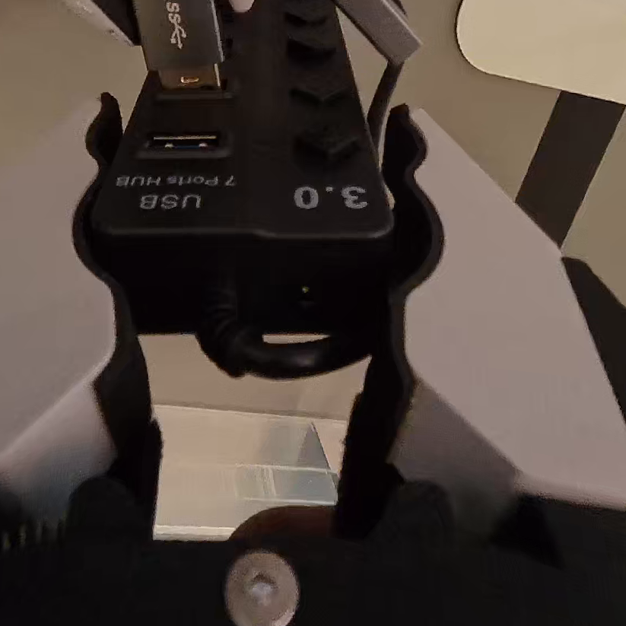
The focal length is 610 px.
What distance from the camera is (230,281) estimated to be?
3.61 inches

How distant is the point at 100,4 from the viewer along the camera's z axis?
98 mm

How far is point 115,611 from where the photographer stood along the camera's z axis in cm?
5.4

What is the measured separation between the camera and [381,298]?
0.096 meters

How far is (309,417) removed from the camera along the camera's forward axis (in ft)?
1.534

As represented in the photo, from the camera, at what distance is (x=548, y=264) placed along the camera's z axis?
0.093 metres
